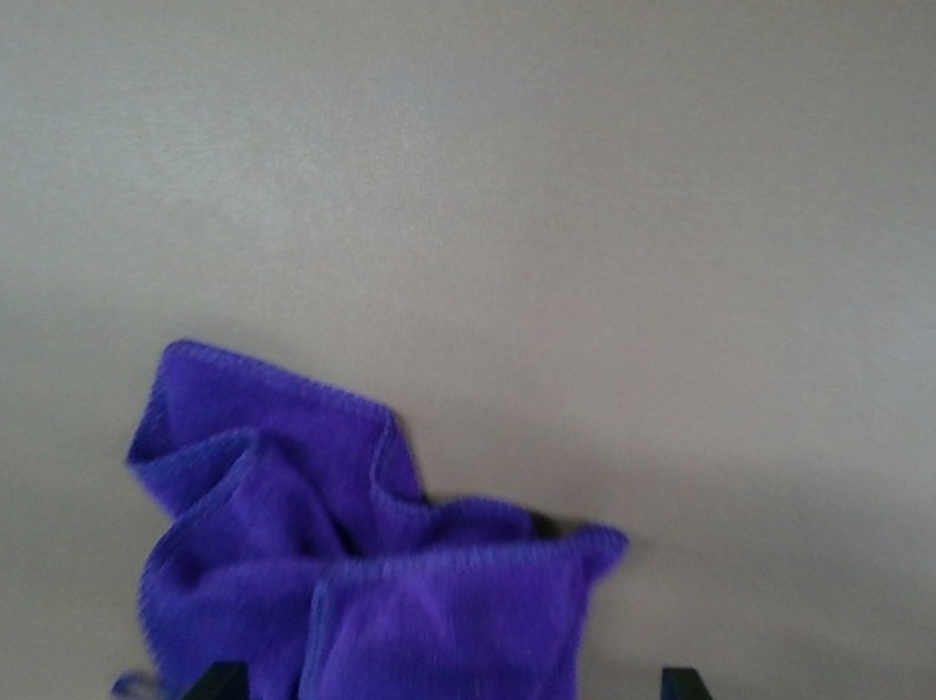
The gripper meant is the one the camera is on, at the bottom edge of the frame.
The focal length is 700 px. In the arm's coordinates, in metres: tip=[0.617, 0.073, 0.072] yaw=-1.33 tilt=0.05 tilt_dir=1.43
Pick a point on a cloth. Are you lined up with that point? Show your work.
Cloth: at (404, 630)
Spot straight below the gripper: (474, 621)
Error right in the image ≈ -0.020 m
Error up in the image ≈ -0.001 m
Image right, in the arm's axes = (cos(yaw), sin(yaw)) = (cos(-1.33), sin(-1.33)) = (0.238, -0.971)
Image up, in the arm's axes = (-sin(yaw), cos(yaw)) = (0.971, 0.238)
Move = error right * image right + error up * image up = -0.020 * (0.238, -0.971) + (-0.001) * (0.971, 0.238) = (-0.006, 0.019) m
New position = tip + move = (0.617, 0.073) + (-0.006, 0.019) = (0.611, 0.092) m
Distance to move = sqrt((-0.006)^2 + 0.019^2) = 0.01992 m
Lined up (within 0.02 m)? 0.01992 < 0.02, so yes
